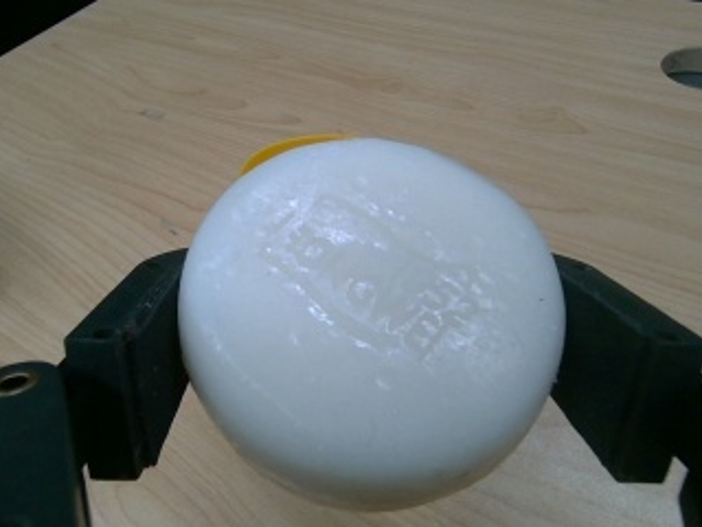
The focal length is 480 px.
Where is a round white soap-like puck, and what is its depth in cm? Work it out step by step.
Location: (374, 312)
Endpoints: (195, 236), (539, 408)
Apparent size = sqrt((539 - 195)^2 + (408 - 236)^2) = 385 px
Actual size ≈ 6.2 cm
Distance from the camera = focal length * actual size / apparent size = 480 * 6.2 / 385 = 7.7 cm
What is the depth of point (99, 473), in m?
0.071
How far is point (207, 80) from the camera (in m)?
0.374
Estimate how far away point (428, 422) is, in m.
0.067
